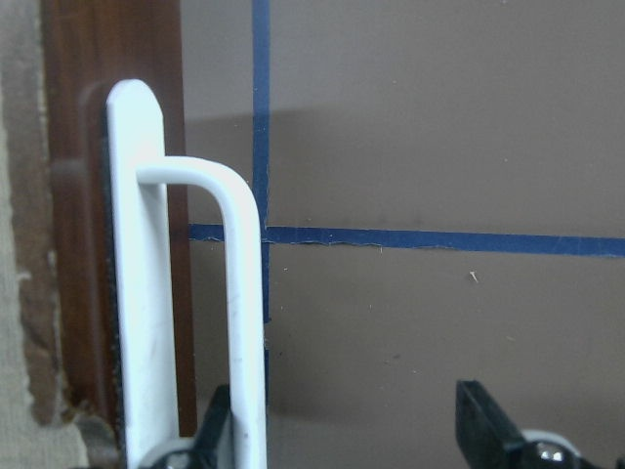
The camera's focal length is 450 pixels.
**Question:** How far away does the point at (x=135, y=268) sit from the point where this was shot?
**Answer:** Somewhere near 12.2 cm.

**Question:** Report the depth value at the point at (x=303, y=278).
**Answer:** Somewhere near 26.8 cm.

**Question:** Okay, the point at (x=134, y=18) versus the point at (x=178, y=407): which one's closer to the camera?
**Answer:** Looks like the point at (x=134, y=18).

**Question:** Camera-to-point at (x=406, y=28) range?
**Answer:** I'd say 24.5 cm.

